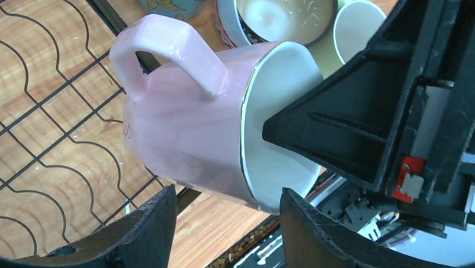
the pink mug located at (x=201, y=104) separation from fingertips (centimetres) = 4.6
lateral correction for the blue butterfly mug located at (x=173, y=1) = left
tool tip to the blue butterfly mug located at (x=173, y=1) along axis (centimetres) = 22.4
